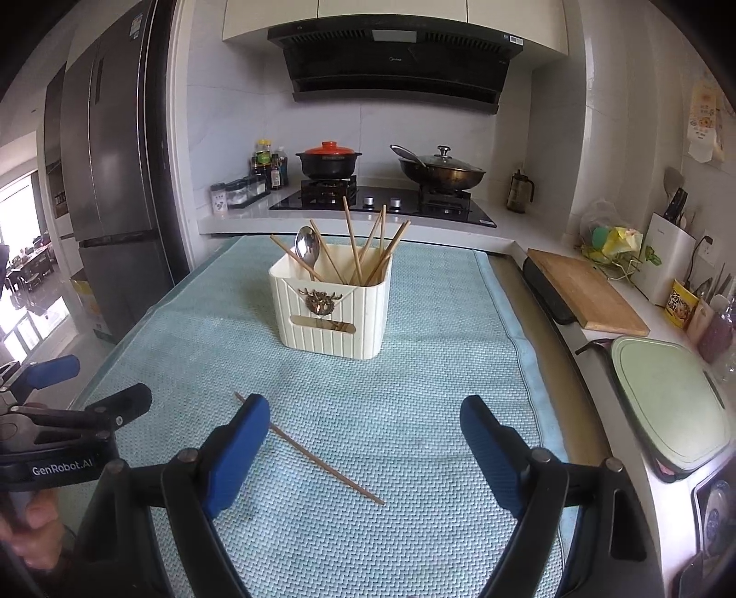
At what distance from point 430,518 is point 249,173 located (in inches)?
52.82

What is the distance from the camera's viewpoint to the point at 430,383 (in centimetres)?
38.0

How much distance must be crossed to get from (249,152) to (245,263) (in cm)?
74.2

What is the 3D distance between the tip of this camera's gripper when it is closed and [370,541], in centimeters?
19.7

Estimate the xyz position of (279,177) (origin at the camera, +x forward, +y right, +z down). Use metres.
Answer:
(1.140, -0.384, -0.643)

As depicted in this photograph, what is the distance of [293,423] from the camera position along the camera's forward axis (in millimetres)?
320

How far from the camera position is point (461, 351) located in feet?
1.395

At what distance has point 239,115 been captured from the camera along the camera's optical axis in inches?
34.28

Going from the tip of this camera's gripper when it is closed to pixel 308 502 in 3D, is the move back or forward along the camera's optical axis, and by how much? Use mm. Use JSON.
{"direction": "forward", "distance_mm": 114}

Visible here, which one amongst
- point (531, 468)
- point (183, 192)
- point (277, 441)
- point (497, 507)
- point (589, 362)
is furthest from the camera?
point (183, 192)

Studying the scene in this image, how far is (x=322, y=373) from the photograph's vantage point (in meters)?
0.389

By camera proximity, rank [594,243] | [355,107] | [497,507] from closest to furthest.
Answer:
1. [497,507]
2. [594,243]
3. [355,107]

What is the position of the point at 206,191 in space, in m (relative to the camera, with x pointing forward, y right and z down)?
(0.824, -0.564, -0.453)

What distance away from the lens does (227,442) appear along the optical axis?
0.077m

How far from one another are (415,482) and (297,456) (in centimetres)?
13.3

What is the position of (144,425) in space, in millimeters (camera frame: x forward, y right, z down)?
(284, -306, 150)

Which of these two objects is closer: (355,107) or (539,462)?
(539,462)

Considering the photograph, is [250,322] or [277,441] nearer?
[277,441]

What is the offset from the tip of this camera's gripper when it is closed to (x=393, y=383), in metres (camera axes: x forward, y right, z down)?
(0.247, 0.038, 0.052)

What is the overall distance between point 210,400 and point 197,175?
0.810 meters

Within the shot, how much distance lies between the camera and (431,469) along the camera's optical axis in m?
0.276

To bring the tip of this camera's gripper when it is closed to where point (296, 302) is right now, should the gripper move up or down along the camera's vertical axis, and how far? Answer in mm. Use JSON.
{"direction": "up", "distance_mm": 58}

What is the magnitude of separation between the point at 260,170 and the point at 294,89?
1.348 ft

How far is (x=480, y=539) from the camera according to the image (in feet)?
0.664

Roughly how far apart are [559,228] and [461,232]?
41.8 cm

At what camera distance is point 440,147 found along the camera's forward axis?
2.824 ft

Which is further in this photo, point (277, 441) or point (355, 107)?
point (355, 107)
